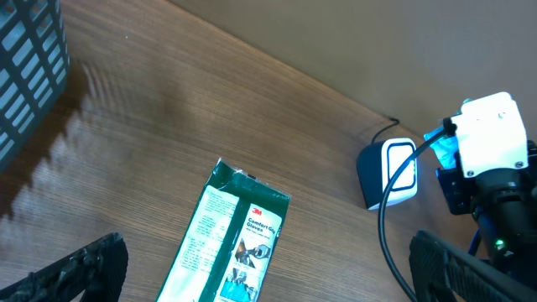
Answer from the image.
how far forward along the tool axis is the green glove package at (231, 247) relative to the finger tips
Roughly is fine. Roughly 0.22 meters.
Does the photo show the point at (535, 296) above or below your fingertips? Below.
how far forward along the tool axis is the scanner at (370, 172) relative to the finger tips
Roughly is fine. Roughly 0.36 meters.
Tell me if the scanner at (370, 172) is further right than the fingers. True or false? True
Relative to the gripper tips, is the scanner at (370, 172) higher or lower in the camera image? Higher.
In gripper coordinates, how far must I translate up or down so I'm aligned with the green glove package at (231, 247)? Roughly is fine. 0.22 meters down.
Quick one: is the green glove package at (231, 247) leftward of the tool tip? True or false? True
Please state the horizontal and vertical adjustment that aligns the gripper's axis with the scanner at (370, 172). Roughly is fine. 0.18 meters right / 0.18 meters down.
